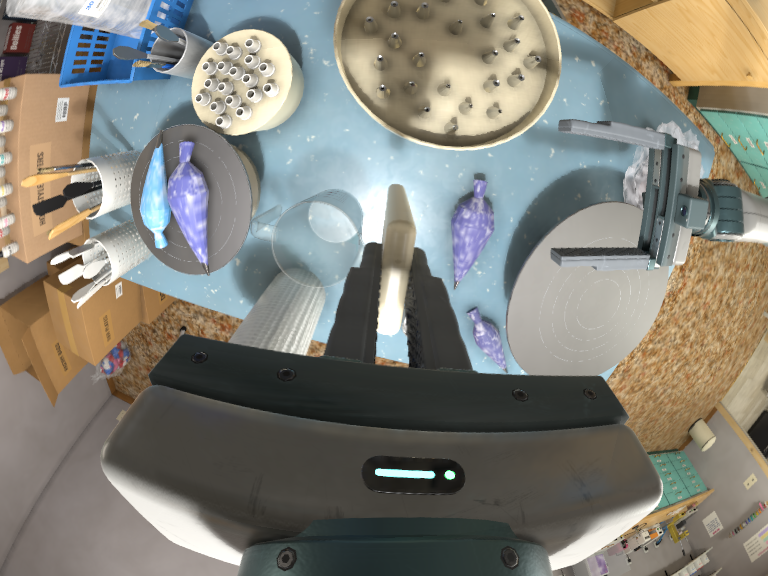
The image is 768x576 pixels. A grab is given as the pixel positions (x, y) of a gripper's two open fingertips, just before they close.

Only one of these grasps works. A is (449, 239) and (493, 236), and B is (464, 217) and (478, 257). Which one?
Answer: A

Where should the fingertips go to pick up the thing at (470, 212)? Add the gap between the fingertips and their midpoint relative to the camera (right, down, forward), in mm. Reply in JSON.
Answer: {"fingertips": [[447, 231], [496, 227]], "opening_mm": 89, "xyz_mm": [153, -102, 530]}

